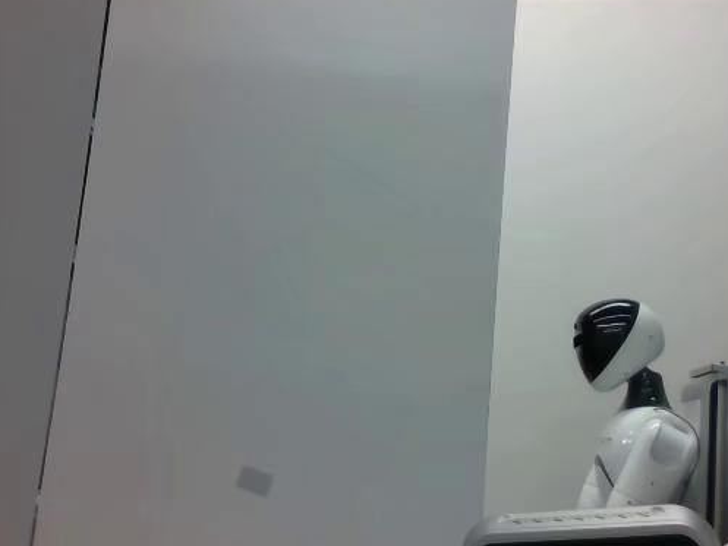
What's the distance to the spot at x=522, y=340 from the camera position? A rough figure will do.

104 inches.

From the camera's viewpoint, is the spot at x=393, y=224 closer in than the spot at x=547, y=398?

Yes.

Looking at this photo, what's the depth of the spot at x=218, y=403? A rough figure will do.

32 inches.

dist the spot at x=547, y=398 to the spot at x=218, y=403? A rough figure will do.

75 inches.

